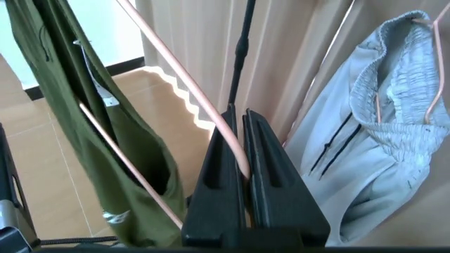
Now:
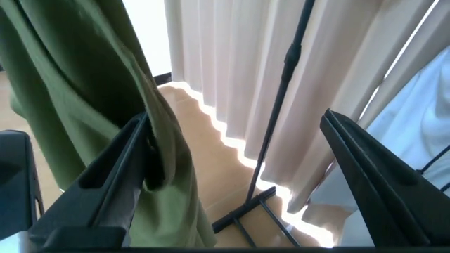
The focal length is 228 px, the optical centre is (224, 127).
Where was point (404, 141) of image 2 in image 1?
[332, 121]
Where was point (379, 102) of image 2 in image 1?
[315, 88]
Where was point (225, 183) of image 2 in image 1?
[197, 163]
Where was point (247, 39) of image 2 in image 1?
[211, 27]
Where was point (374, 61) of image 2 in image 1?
[311, 53]
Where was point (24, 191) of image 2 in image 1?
[2, 170]
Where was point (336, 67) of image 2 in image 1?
[284, 57]
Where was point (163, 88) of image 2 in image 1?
[136, 72]
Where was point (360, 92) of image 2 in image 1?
[302, 80]
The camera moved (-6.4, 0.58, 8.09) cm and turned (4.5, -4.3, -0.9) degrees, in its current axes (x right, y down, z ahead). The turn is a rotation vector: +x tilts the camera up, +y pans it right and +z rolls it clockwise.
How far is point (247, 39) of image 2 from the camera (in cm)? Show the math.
In image 1: (211, 27)
Lens distortion: small
With the camera's turn undone = (211, 27) rotated by (-4.5, 4.3, 0.9) degrees = (230, 48)
Shift in x = 230 - 247 = -17 px
Pixels from centre = 230 - 224 = 6 px
Depth = (focal length × move right - pixels from centre × move ahead) / shift = (228 × (-6.4) - 6 × 8.09) / (-17) = (-1459.2 - 48.54) / (-17) = -1507.74 / (-17) = 88.7 cm
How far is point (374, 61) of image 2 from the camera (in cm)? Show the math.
In image 1: (311, 53)
Lens distortion: small
With the camera's turn undone = (311, 53) rotated by (-4.5, 4.3, 0.9) degrees = (330, 72)
Shift in x = 330 - 374 = -44 px
Pixels from centre = 330 - 224 = 106 px
Depth = (focal length × move right - pixels from centre × move ahead) / shift = (228 × (-6.4) - 106 × 8.09) / (-44) = (-1459.2 - 857.54) / (-44) = -2316.74 / (-44) = 52.7 cm
